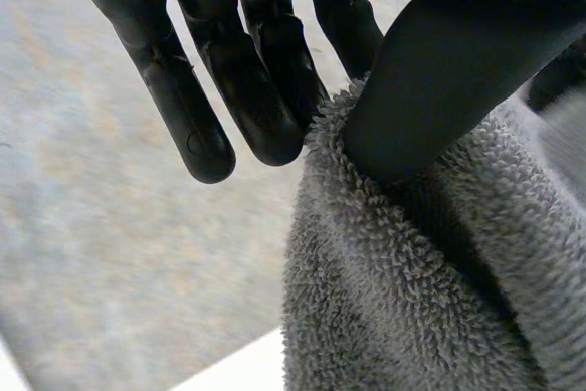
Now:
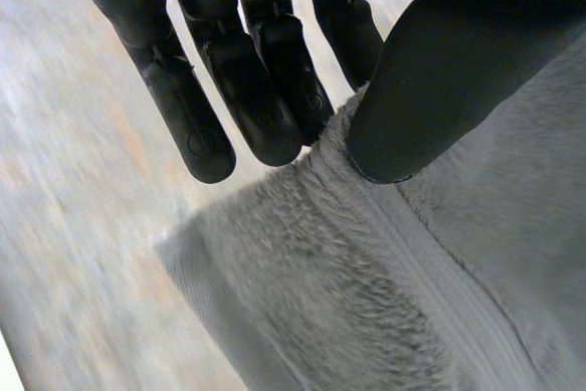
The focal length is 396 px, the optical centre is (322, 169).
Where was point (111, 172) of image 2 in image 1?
[2, 49]
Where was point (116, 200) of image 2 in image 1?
[7, 74]
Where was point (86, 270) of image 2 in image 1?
out of view
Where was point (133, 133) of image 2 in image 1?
[24, 19]
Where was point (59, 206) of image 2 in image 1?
out of view
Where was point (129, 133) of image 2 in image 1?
[20, 18]
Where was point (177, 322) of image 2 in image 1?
[62, 175]
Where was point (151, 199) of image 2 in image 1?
[41, 78]
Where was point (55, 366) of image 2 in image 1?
out of view
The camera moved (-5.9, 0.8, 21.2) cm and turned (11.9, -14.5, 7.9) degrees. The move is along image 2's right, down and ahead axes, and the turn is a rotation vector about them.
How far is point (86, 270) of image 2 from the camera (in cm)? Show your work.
In image 1: out of view, so can't triangulate
Estimated depth: about 47.3 cm
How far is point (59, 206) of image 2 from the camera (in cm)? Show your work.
In image 1: out of view, so can't triangulate
Estimated depth: about 48.6 cm
